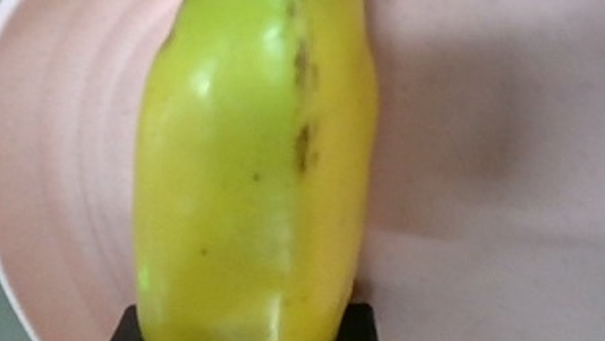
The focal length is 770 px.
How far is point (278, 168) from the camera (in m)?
0.11
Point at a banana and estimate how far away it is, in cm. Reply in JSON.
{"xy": [255, 202], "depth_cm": 11.5}
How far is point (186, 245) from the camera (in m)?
0.12
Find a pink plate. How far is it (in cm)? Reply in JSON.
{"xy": [590, 162], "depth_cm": 13.0}
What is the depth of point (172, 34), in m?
0.12
